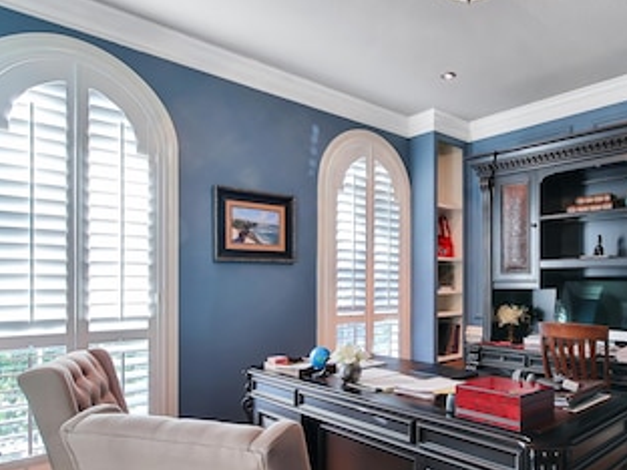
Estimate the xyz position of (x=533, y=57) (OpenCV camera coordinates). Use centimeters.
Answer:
(159, -125, 337)

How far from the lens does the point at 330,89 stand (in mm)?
4271

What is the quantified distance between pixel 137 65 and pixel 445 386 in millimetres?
2803

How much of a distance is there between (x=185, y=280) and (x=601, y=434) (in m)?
2.76

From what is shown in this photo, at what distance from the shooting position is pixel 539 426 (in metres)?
1.38

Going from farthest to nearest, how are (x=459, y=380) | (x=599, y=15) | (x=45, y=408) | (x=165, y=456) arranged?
(x=599, y=15), (x=459, y=380), (x=45, y=408), (x=165, y=456)

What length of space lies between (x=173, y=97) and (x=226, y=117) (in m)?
0.36

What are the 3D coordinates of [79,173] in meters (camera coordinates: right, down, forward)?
(-1.27, -0.31, 3.20)

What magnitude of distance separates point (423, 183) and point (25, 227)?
10.3ft

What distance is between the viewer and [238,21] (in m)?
3.33

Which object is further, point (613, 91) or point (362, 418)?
point (613, 91)

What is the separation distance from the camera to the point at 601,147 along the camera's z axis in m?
3.24

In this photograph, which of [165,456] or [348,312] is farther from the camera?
[348,312]

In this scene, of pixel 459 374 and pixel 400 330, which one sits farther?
pixel 400 330

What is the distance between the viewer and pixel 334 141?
4337 mm

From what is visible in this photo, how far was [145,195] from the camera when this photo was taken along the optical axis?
3434mm

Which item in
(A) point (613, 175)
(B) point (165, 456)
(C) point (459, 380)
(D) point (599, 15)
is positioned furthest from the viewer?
(A) point (613, 175)

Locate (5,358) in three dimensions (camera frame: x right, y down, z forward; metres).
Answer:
(-1.57, 0.69, 2.92)

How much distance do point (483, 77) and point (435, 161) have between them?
1.03m

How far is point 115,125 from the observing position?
133 inches

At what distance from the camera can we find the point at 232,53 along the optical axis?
380 centimetres

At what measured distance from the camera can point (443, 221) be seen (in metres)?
4.89

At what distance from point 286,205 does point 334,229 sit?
487mm
